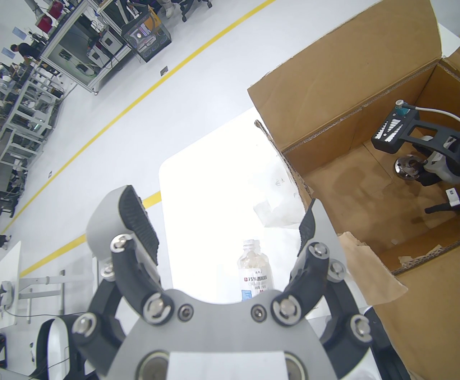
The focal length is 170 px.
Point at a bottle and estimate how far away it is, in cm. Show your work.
Pixel: (254, 271)
Edge pixels: (238, 271), (270, 266)
Apparent span = √((270 - 238)² + (271 - 266)²) = 32 px
Real span ≈ 8.1 cm
Distance = focal length × real span / apparent span = 170 × 8.1 / 32 = 43.0 cm
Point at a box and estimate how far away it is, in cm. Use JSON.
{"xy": [321, 106], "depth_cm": 27.3}
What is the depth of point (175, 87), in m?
1.88
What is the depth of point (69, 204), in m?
2.22
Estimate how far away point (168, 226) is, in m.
0.59
